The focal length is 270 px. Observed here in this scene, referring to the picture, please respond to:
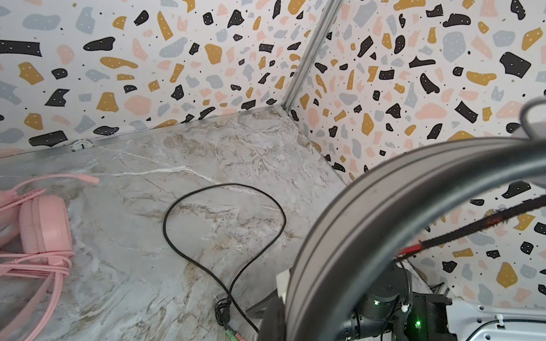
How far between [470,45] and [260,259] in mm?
651

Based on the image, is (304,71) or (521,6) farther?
(304,71)

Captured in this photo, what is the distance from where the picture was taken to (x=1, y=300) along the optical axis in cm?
43.5

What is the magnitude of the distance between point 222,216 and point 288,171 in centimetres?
24.2

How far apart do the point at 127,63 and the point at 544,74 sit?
2.758ft

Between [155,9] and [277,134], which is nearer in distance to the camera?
[155,9]

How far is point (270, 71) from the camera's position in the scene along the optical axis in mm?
840

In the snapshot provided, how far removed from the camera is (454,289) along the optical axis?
0.731m

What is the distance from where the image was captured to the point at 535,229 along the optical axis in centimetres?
56.1

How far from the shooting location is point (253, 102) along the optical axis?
0.907 meters

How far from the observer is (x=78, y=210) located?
540 millimetres

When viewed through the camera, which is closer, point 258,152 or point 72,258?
point 72,258

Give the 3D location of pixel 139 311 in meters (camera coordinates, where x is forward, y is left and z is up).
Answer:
(0.481, 0.217, -0.215)

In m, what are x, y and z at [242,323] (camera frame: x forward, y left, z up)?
(0.521, 0.054, -0.262)

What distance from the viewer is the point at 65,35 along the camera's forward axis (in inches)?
18.72

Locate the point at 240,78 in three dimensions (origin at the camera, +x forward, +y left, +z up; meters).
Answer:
(0.788, 0.089, 0.246)

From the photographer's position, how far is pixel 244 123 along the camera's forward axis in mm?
842

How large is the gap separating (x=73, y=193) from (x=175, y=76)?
30.5 cm

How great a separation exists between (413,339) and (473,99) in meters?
0.520

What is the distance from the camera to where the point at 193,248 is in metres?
0.571

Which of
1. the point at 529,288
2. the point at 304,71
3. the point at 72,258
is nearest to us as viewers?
the point at 72,258

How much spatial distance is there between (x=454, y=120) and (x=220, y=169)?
0.597 meters

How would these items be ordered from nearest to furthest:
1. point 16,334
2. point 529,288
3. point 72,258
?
point 16,334 → point 72,258 → point 529,288
